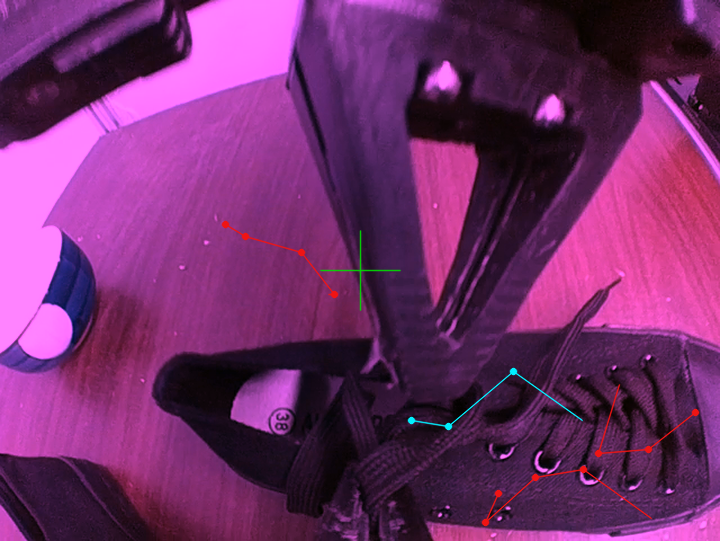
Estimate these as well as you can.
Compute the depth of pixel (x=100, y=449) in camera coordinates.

18.3 centimetres

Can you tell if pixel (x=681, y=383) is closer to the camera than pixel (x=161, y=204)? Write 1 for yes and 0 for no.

1

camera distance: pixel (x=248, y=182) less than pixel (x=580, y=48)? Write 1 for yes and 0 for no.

0

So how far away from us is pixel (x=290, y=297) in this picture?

21.5 centimetres

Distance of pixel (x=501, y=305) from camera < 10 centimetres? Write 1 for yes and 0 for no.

1

